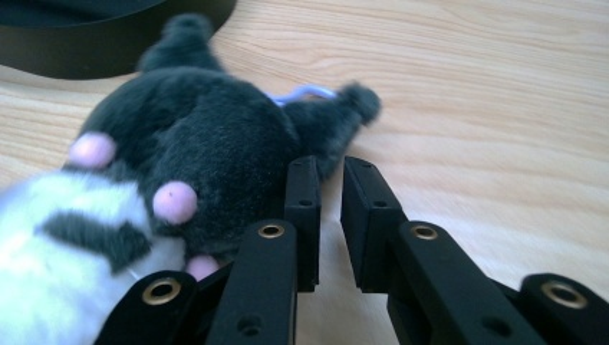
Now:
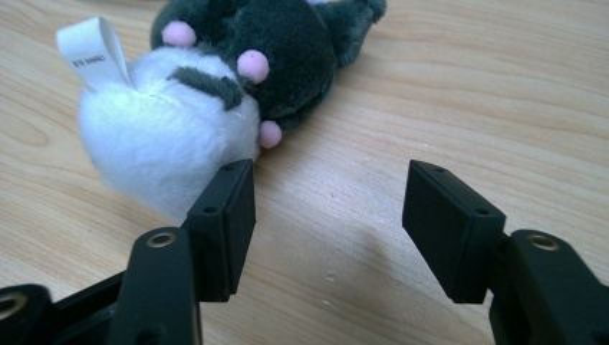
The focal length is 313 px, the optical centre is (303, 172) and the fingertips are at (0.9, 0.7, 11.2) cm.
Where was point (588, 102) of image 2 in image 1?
[577, 169]
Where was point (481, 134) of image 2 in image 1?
[456, 219]
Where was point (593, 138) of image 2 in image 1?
[591, 215]
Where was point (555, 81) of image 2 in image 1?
[536, 145]
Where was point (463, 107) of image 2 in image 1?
[432, 185]
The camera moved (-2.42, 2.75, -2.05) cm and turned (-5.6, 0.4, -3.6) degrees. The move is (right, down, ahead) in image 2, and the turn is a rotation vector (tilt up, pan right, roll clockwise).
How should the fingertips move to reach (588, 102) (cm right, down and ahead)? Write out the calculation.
In image 1: (577, 169)
Lens distortion: small
With the camera's turn undone = (577, 169) rotated by (5.6, -0.4, 3.6) degrees = (575, 156)
Shift in y = 156 - 102 = 54 px
Pixels from centre = 156 - 172 = -16 px
Depth = (focal length * move down - pixels from centre * move ahead) / shift = (313 * 2.75 - (-16) * (-2.05)) / 54 = (860.75 - 32.8) / 54 = 827.95 / 54 = 15.3 cm
Right of the camera = (x - centre x) * depth / focal length = (588 - 303) * 15.3 / 313 = 13.9 cm
Down from the camera = (y - centre y) * depth / focal length = (102 - 172) * 15.3 / 313 = -3.4 cm
From the fingertips = (right, down, depth) - fingertips = (13.9, -3.4, 15.3) - (0.9, 0.7, 11.2) = (13.0, -4.1, 4.1) cm
Is that point where the fingertips would close? no
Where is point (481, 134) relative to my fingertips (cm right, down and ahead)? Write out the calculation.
In image 1: (456, 219)
Lens distortion: small
With the camera's turn undone = (456, 219) rotated by (5.6, -0.4, 3.6) degrees = (449, 197)
Shift in y = 197 - 134 = 63 px
Pixels from centre = 197 - 172 = 25 px
Depth = (focal length * move down - pixels from centre * move ahead) / shift = (313 * 2.75 - 25 * (-2.05)) / 63 = (860.75 - (-51.25)) / 63 = 912 / 63 = 14.5 cm
Right of the camera = (x - centre x) * depth / focal length = (481 - 303) * 14.5 / 313 = 8.2 cm
Down from the camera = (y - centre y) * depth / focal length = (134 - 172) * 14.5 / 313 = -1.8 cm
From the fingertips = (right, down, depth) - fingertips = (8.2, -1.8, 14.5) - (0.9, 0.7, 11.2) = (7.3, -2.5, 3.3) cm
Is that point where the fingertips would close? no
